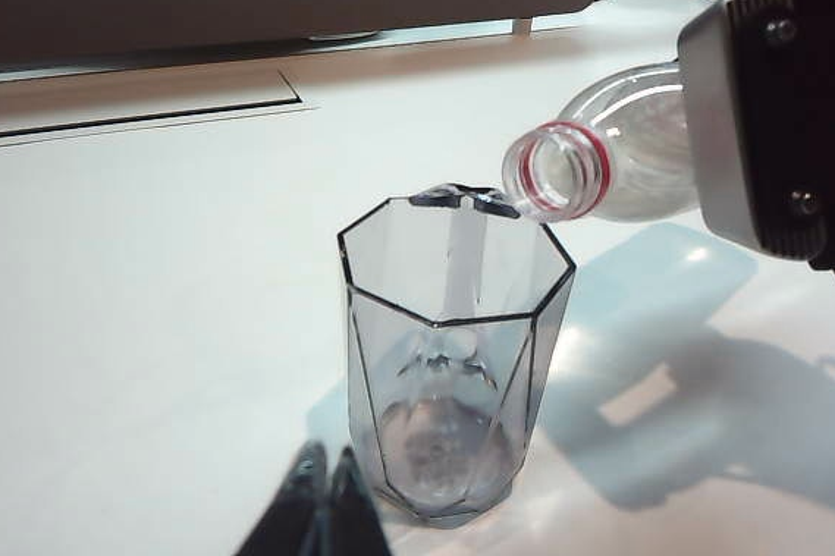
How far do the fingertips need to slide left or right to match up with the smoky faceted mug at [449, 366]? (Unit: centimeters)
2.5 cm right
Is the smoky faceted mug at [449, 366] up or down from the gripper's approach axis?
down
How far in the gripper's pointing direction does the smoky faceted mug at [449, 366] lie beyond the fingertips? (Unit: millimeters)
about 94 mm
